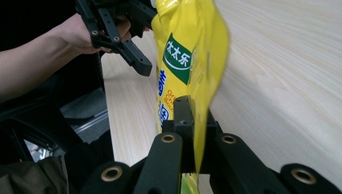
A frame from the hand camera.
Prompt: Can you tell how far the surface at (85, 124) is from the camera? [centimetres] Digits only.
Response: 128.3

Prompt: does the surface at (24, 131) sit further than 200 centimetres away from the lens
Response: No.

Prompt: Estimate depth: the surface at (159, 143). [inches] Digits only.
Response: 2.7

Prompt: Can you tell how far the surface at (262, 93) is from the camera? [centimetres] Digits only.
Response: 24.1

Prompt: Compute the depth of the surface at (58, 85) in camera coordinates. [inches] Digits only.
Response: 16.2

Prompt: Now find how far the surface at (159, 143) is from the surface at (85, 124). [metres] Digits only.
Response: 1.376

